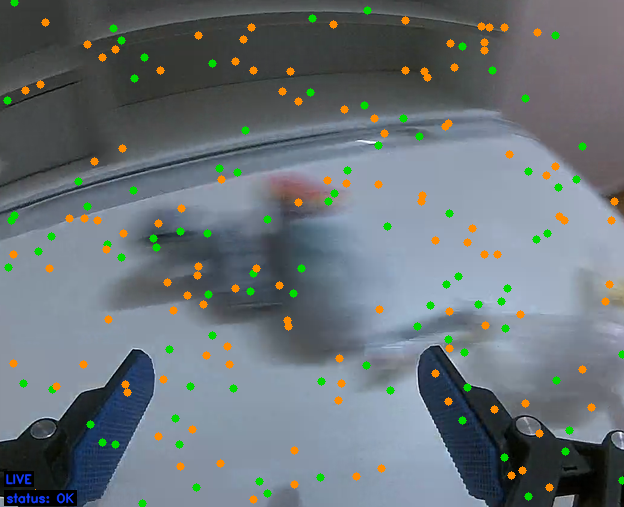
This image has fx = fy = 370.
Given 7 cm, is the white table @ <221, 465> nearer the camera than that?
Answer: no
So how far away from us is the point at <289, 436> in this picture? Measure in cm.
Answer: 17
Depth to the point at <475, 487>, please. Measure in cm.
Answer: 7
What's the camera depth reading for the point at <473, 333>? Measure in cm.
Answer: 21
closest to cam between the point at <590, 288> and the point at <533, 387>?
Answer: point at <533, 387>
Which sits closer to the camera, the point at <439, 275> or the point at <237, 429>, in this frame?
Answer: point at <237, 429>
